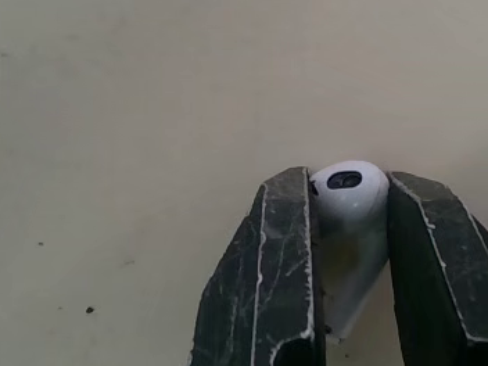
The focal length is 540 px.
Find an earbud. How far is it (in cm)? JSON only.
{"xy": [350, 197], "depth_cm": 9.1}
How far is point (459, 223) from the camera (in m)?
0.075
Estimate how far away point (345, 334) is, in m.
0.101
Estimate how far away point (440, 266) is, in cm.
6.8
